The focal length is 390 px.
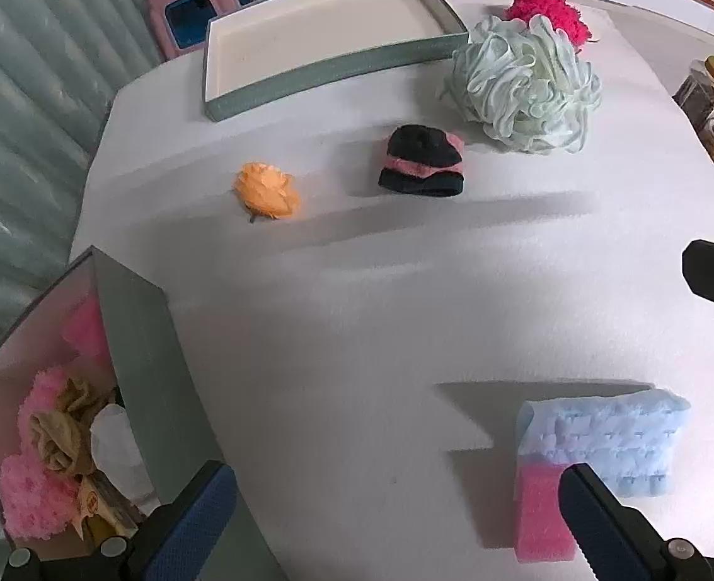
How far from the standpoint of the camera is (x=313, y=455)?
25.4cm

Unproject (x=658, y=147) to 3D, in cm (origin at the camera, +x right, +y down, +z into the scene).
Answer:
(31.0, -17.0, 30.4)

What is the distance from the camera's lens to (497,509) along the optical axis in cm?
22.2

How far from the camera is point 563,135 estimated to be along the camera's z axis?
261mm

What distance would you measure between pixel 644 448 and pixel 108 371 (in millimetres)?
416

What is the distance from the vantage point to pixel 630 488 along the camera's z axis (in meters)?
0.19

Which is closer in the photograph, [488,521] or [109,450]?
[109,450]

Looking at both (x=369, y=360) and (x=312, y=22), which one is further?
(x=312, y=22)

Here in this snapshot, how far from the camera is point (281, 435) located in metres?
0.26

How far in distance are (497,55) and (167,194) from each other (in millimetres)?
323

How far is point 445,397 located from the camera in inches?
10.01

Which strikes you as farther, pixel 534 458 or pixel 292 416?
pixel 292 416

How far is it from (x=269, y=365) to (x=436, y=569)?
19.2 cm

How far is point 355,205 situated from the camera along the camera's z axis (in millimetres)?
316

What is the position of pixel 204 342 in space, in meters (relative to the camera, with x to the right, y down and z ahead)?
(-0.124, 0.038, 0.296)

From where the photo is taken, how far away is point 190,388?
0.28 meters
